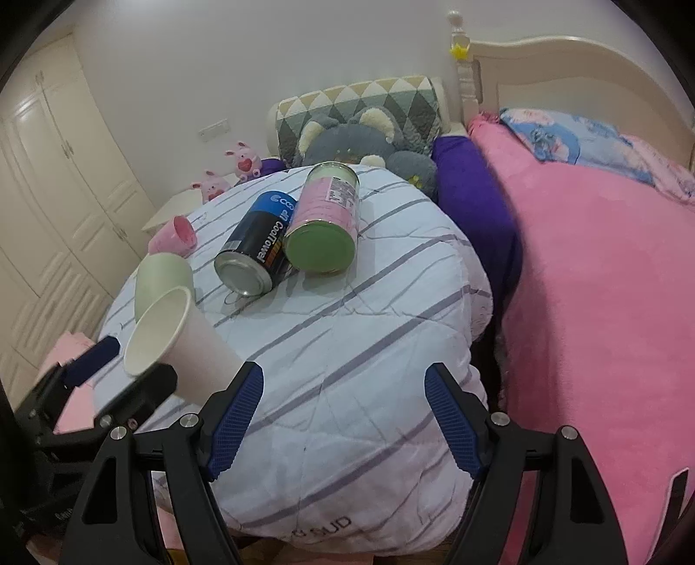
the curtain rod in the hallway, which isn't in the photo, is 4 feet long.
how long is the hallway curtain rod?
4 feet
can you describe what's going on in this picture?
it's a bedroom with a striped white quilted cover in the middle, and some cups and two cans sitting on it. a bed with pink bedding is on the right, and there's a grey stuffed toy near a patterned cushion at the back. black gripper parts with blue pads show at the bottom.
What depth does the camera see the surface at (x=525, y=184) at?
19.8 in
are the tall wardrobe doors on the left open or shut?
the wardrobe doors are shut.
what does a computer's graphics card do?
it handles the work of drawing images and video for the screen.
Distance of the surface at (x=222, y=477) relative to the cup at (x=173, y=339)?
4.4 in
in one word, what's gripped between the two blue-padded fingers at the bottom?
nothing
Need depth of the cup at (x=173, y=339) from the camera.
4.9 in
